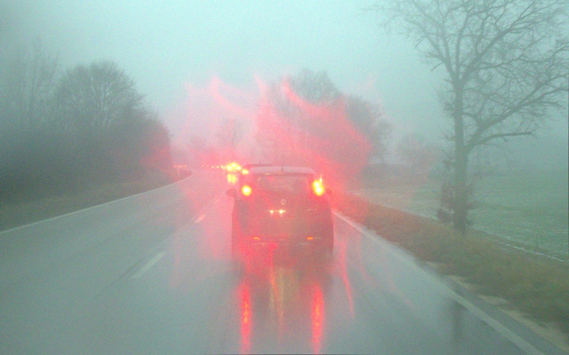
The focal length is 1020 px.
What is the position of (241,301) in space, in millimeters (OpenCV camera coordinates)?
(-629, 1939, 15519)

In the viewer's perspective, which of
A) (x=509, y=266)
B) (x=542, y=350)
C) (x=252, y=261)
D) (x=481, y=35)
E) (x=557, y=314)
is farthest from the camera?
(x=481, y=35)

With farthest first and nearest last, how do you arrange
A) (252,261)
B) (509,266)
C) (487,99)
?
(487,99) > (252,261) > (509,266)

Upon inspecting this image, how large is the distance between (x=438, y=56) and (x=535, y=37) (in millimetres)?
3277

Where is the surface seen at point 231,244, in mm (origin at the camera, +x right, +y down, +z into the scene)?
(-780, 1063, 15428)

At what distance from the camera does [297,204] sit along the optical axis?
15.5 m

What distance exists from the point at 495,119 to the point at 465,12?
3939mm

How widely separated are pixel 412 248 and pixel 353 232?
302 cm

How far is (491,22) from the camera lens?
3184 centimetres

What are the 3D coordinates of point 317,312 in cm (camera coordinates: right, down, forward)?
(53, 210, 1553)

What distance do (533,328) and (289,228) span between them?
20.7 ft

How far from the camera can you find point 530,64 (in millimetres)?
29884

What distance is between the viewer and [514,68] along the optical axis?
98.5ft

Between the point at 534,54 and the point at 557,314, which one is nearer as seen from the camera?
the point at 557,314

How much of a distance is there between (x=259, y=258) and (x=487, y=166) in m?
17.4

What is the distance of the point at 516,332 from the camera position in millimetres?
9254

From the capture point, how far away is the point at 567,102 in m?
32.7

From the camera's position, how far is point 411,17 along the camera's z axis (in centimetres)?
3133

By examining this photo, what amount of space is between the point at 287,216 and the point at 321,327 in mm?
1762

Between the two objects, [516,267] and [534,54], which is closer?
[516,267]

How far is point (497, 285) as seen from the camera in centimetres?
1175

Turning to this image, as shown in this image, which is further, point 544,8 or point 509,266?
point 544,8

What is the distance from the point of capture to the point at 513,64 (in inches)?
1186
